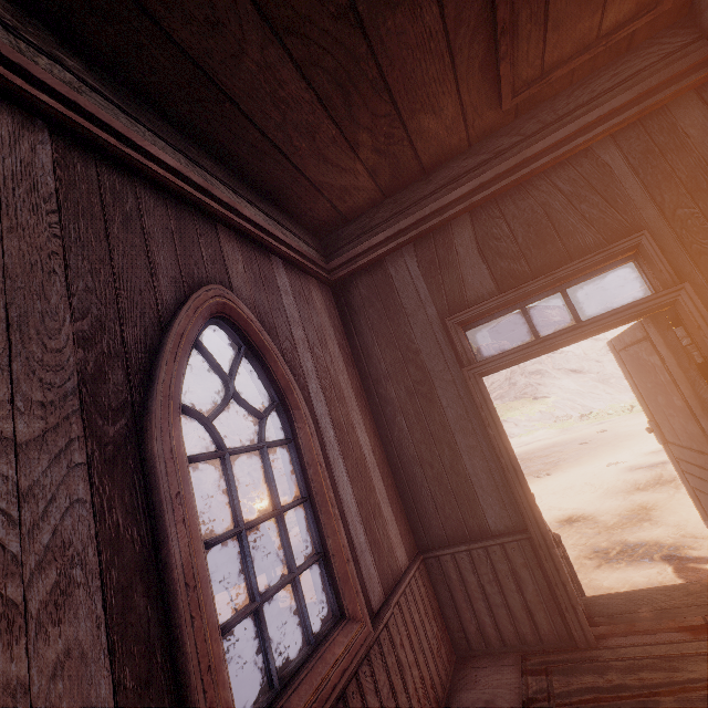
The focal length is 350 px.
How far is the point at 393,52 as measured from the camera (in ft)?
7.98

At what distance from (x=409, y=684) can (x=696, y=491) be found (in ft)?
11.4

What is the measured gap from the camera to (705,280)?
2.69 m

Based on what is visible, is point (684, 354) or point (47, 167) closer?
point (47, 167)

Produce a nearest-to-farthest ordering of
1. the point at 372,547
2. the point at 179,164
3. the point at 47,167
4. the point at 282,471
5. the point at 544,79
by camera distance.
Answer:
the point at 47,167 < the point at 179,164 < the point at 372,547 < the point at 544,79 < the point at 282,471

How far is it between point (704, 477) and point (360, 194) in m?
4.24

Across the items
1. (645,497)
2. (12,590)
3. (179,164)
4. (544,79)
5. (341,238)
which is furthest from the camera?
(645,497)

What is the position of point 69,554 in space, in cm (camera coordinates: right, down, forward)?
(-89, 63, 111)

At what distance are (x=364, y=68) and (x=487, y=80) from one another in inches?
43.6

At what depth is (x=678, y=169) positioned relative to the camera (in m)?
2.83

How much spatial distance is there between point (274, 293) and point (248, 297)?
39 centimetres

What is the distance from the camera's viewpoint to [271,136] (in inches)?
108

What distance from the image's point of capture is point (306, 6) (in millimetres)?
2035

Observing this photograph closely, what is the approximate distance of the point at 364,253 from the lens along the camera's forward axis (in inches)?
153

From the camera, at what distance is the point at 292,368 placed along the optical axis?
8.82 feet

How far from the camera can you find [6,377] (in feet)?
3.75

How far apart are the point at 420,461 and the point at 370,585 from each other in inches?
49.4

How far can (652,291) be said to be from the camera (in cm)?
292

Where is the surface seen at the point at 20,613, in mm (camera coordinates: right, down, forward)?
(-910, 708, 966)

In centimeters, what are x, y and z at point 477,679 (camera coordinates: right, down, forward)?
(96, 253, 274)

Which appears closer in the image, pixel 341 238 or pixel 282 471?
pixel 341 238

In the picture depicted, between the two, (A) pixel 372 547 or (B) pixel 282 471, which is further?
(B) pixel 282 471

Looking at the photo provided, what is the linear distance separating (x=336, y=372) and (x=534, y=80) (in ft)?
9.78
